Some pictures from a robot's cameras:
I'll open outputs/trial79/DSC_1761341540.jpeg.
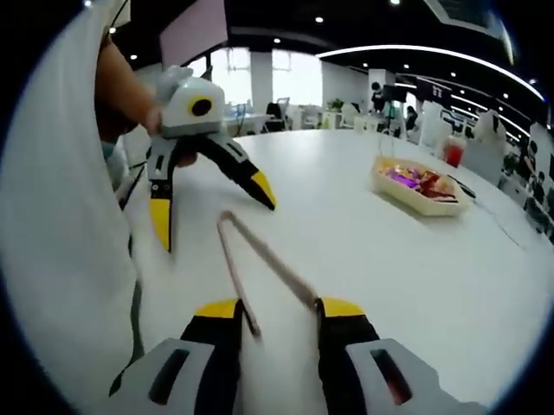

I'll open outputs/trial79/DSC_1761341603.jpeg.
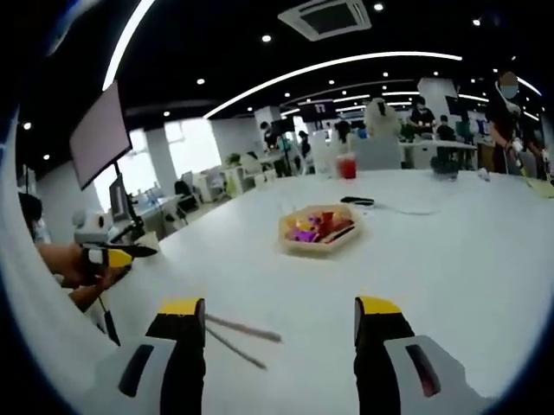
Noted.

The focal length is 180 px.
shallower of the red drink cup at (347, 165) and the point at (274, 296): The point at (274, 296)
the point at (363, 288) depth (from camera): 248 millimetres
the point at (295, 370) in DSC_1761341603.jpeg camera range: 154 millimetres
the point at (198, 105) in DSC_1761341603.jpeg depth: 3956 millimetres
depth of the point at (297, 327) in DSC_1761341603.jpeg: 214 millimetres
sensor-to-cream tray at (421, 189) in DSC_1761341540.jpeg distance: 235 millimetres
